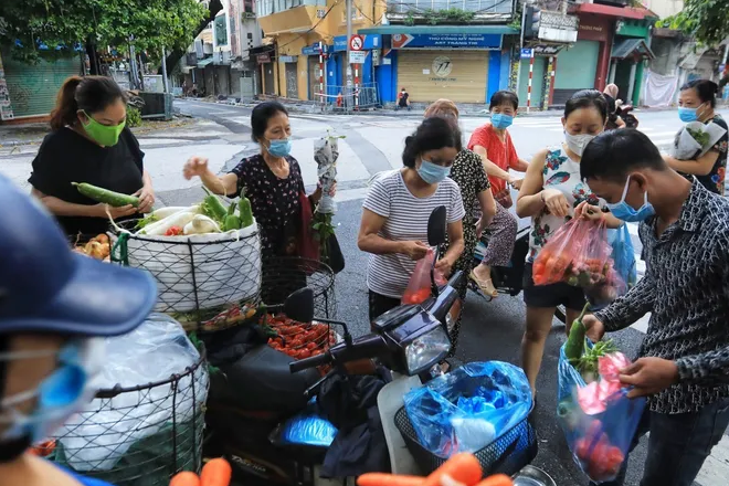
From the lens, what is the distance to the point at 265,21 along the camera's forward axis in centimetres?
3373

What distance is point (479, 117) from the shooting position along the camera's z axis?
71.9 ft

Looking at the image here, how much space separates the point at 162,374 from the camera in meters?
1.64

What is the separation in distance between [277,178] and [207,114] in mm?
22922

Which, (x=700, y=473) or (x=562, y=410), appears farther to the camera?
(x=700, y=473)

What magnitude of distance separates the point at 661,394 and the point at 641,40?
106 feet

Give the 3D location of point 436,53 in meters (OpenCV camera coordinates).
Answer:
(3.57, -9.29, 25.80)

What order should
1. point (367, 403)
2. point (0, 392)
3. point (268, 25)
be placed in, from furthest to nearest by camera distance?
point (268, 25)
point (367, 403)
point (0, 392)

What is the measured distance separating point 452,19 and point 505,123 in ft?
73.4

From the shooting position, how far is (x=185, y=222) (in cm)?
208

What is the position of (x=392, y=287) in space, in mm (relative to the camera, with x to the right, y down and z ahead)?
(158, 247, 2923)

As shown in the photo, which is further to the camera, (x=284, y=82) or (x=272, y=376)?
(x=284, y=82)

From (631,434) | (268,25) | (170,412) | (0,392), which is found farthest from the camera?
(268,25)

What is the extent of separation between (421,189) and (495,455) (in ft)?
5.14

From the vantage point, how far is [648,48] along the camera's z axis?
29874 mm

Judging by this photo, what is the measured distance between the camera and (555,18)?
81.5 feet

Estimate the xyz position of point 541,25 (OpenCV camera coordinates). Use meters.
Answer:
(8.20, -10.02, 24.19)

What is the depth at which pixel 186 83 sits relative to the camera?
51571 mm

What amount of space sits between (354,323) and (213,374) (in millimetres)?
2443

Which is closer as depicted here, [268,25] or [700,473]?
[700,473]

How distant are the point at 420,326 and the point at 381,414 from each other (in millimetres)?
332

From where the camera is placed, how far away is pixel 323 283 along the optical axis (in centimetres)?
292

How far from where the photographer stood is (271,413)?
196cm
